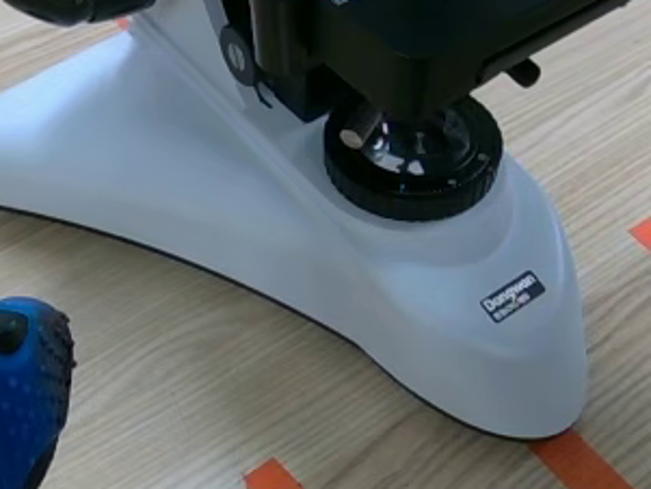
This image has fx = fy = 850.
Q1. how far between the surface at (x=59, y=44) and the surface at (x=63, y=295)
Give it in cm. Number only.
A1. 18.3

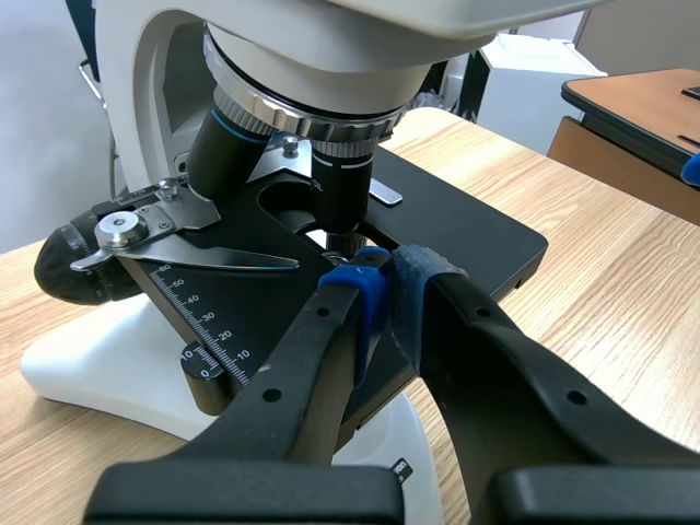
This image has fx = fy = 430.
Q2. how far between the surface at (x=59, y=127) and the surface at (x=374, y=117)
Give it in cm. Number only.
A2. 140.4

